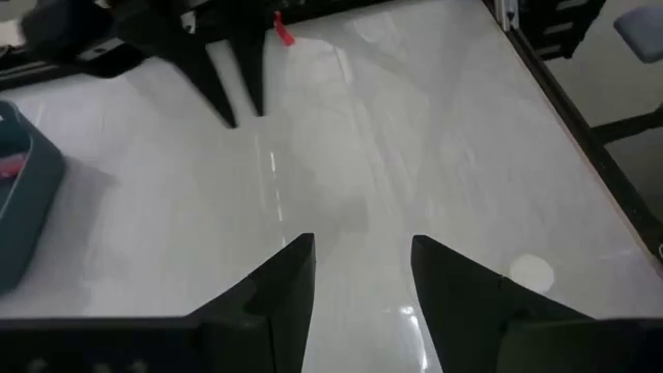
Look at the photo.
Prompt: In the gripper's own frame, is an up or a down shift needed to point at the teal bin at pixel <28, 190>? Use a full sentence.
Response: For pointing at the teal bin at pixel <28, 190>, the required vertical shift in the tool frame is down.

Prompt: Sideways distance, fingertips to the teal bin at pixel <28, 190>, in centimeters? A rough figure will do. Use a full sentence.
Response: Relative to the jaws, the side-to-side position of the teal bin at pixel <28, 190> is 33 cm left.

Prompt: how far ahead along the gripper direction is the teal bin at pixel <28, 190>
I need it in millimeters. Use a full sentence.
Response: Along the gripper's pointing direction, the teal bin at pixel <28, 190> lies ahead of the fingertips by 224 mm.

